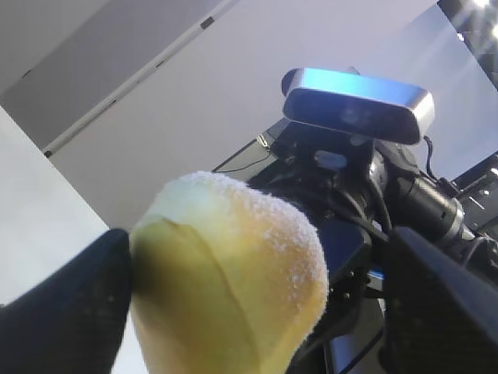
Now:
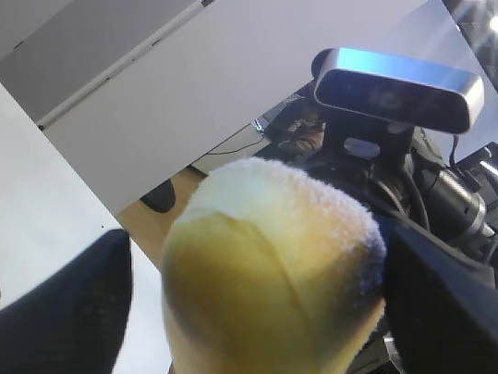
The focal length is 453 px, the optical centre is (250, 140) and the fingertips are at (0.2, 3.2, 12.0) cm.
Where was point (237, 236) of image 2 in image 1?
[179, 239]
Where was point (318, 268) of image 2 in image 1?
[249, 264]
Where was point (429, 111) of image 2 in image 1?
[382, 125]
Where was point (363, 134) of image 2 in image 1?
[330, 147]
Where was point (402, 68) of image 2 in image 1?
[357, 86]
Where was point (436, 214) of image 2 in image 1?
[414, 219]
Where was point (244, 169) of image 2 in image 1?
[190, 182]
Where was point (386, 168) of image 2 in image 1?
[353, 178]
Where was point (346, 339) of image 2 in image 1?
[285, 328]
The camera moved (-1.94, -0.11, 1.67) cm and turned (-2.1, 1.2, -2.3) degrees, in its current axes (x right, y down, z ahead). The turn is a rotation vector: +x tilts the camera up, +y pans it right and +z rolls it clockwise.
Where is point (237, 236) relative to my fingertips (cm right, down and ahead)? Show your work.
Match in image 1: (179, 239)
Lens distortion: small
Corrected for the turn = (179, 239) rotated by (2.1, -1.2, 2.3) degrees = (166, 219)
Disparity in x = 166 - 237 = -71 px
Pixels from centre = 166 - 250 = -84 px
Depth = (focal length * move right - pixels from centre * move ahead) / disparity = (453 * (-1.94) - (-84) * 1.67) / (-71) = (-878.82 - (-140.28)) / (-71) = -738.54 / (-71) = 10.4 cm
Right of the camera = (x - centre x) * depth / focal length = (237 - 250) * 10.4 / 453 = -0.3 cm
Down from the camera = (y - centre y) * depth / focal length = (236 - 140) * 10.4 / 453 = 2.2 cm
From the fingertips = (right, down, depth) - fingertips = (-0.3, 2.2, 10.4) - (0.2, 3.2, 12.0) = (-0.5, -1.0, -1.6) cm
Between the fingers? maybe
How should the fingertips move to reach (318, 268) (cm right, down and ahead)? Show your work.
Match in image 1: (249, 264)
Lens distortion: small
Corrected for the turn = (249, 264) rotated by (2.1, -1.2, 2.3) degrees = (235, 246)
Disparity in x = 235 - 318 = -83 px
Pixels from centre = 235 - 250 = -15 px
Depth = (focal length * move right - pixels from centre * move ahead) / disparity = (453 * (-1.94) - (-15) * 1.67) / (-83) = (-878.82 - (-25.05)) / (-83) = -853.77 / (-83) = 10.3 cm
Right of the camera = (x - centre x) * depth / focal length = (318 - 250) * 10.3 / 453 = 1.5 cm
Down from the camera = (y - centre y) * depth / focal length = (268 - 140) * 10.3 / 453 = 2.9 cm
From the fingertips = (right, down, depth) - fingertips = (1.5, 2.9, 10.3) - (0.2, 3.2, 12.0) = (1.3, -0.3, -1.7) cm
Between the fingers? yes
